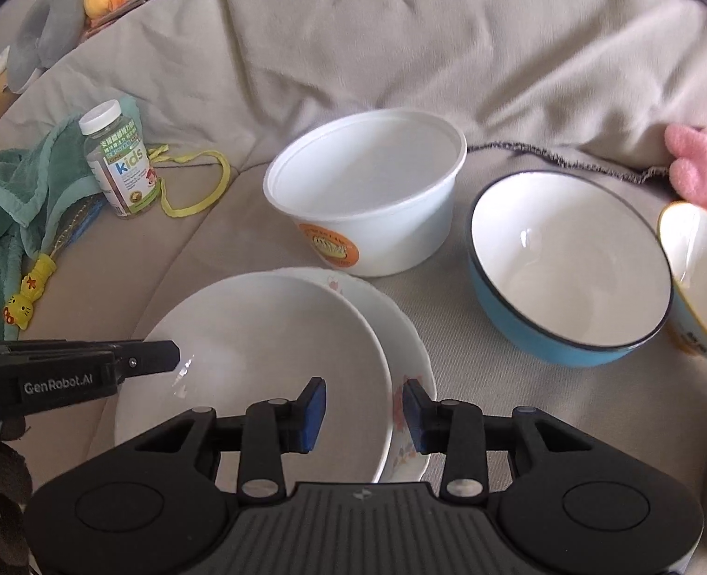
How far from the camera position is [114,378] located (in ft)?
0.396

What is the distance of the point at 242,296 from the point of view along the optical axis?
18.4 cm

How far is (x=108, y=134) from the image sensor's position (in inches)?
12.43

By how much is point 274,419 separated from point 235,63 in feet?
1.594

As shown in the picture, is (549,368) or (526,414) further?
(549,368)

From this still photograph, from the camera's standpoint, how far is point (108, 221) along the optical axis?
416 mm

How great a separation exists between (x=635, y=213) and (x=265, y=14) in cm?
44.3

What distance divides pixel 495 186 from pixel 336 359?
0.495ft

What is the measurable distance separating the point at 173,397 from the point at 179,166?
0.433 metres

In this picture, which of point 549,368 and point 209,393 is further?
point 549,368

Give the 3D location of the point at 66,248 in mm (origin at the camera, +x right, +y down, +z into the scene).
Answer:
(-439, -65, 394)

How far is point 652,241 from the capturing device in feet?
0.547

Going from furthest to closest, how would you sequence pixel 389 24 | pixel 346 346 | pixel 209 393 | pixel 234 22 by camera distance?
pixel 234 22 > pixel 389 24 > pixel 209 393 > pixel 346 346

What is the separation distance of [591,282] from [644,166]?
0.856ft

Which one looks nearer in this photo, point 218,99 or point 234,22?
point 234,22

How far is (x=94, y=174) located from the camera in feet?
1.142

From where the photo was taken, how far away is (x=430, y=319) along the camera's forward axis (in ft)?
0.779

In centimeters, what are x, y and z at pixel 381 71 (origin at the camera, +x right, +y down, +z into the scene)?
(3.1, -25.7, 35.5)

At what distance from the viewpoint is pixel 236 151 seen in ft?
1.580

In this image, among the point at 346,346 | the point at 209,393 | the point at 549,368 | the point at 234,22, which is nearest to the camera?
the point at 346,346

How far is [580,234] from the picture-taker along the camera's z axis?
0.692ft

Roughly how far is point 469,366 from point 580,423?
0.087 meters

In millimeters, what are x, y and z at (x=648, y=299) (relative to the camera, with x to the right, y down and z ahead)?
(179, 4, 154)
